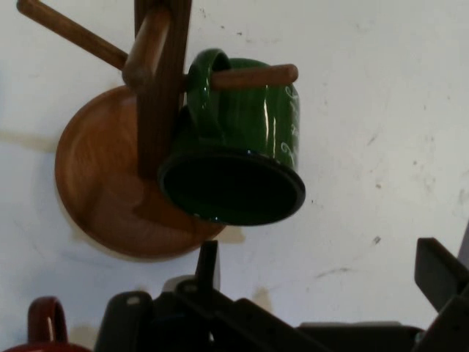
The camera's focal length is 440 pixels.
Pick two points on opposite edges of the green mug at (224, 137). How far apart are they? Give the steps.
True size: about 7.3 cm
Edges: (176, 123), (297, 160)
Apparent size = sqrt((297 - 176)^2 + (160 - 123)^2) = 127 px
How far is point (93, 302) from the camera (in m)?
0.323
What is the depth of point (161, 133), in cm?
26.8
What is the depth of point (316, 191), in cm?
38.9
